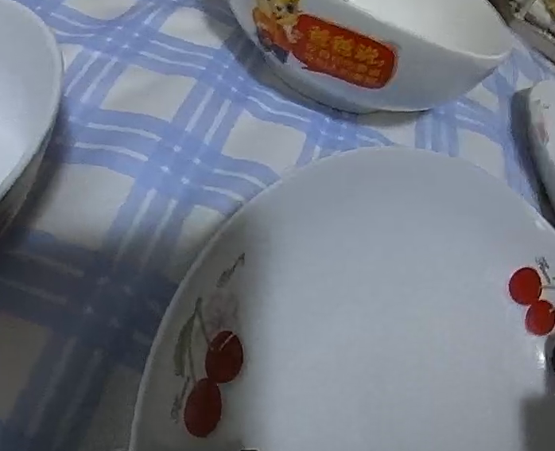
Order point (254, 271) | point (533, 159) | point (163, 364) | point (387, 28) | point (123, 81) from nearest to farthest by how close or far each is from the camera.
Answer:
point (163, 364) < point (254, 271) < point (387, 28) < point (123, 81) < point (533, 159)

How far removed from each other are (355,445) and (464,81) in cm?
14.6

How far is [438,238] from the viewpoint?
0.161m

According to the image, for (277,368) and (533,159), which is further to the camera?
(533,159)

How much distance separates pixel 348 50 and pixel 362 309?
0.091m

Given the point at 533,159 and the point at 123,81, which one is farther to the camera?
the point at 533,159

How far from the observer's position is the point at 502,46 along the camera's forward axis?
0.647 feet

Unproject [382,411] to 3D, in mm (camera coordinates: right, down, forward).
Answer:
(35, 57, 145)

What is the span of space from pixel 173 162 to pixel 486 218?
0.111 metres

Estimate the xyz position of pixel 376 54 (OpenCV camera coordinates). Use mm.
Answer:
(37, -62, 167)

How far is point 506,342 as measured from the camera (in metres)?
0.167

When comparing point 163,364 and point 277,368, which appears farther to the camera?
point 277,368

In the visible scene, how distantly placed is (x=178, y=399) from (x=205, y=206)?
0.243 ft

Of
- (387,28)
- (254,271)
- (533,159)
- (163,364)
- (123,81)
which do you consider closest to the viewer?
(163,364)

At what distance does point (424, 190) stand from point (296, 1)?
0.254 feet

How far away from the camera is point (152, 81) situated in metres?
0.187

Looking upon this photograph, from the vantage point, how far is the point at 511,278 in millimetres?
169

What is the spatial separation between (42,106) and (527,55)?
1.179 feet

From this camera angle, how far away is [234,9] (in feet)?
0.634

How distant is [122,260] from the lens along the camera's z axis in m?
0.143

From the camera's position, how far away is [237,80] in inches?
8.02

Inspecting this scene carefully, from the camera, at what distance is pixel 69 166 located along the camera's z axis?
155 millimetres

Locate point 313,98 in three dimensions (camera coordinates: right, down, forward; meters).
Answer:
(0.017, -0.056, 0.212)
